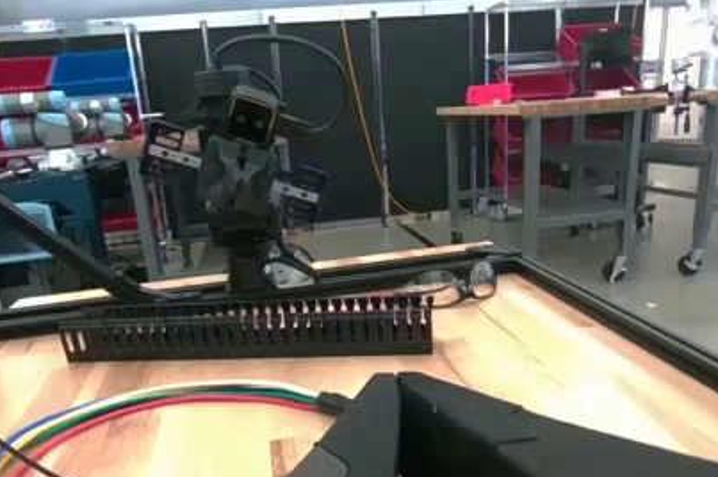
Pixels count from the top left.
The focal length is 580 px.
Give me the range from the camera to the matt black plastic channel strip located at [350, 326].
(A) 23 in (B) 206 in (C) 99 in (D) 48 in
Answer:
(A) 23 in
How much length does the matt black plastic channel strip located at [350, 326] have?
(A) 27 in (B) 16 in (C) 44 in
Answer:
(B) 16 in
